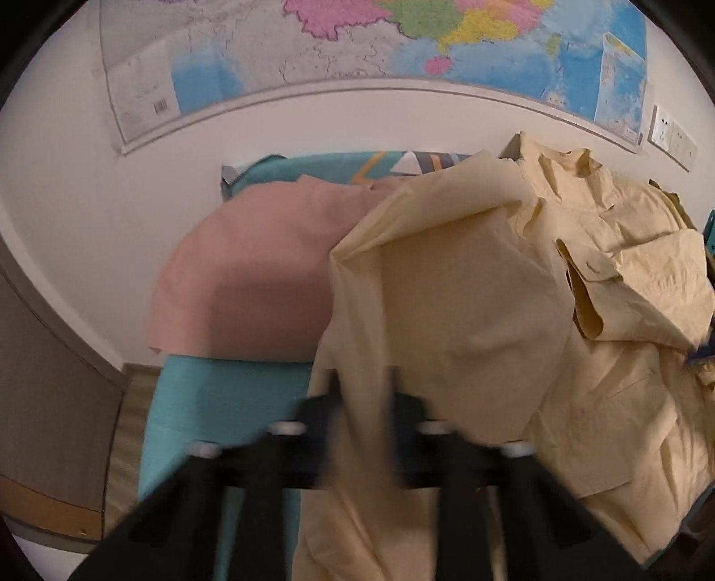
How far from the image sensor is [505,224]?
141 mm

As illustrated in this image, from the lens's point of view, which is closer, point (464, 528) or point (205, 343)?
point (464, 528)

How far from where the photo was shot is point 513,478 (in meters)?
0.06

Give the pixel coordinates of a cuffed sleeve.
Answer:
(594, 286)

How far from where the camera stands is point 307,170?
33.4 cm

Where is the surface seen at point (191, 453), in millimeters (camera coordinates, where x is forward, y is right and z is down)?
(64, -50, 43)

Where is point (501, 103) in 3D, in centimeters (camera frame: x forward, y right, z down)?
(24.7, 18.3, -26.7)

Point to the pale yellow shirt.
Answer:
[483,322]

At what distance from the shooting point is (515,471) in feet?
0.19

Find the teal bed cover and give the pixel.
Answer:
(214,402)

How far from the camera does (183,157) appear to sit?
1.064ft

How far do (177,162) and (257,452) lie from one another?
462 millimetres

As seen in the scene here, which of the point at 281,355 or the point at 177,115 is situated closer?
the point at 281,355

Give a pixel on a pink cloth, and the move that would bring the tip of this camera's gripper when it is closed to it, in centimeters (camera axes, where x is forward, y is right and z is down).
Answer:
[250, 277], offset (7.2, -8.3, -6.0)

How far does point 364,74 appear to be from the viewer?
0.805 ft

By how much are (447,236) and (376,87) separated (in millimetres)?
256

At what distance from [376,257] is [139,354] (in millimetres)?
1152

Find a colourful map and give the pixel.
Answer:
[402,40]

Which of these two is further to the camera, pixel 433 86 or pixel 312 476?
pixel 433 86

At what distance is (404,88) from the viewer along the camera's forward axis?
255 mm

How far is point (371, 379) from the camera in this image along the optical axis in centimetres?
11.1

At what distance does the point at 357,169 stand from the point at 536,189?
0.24 m
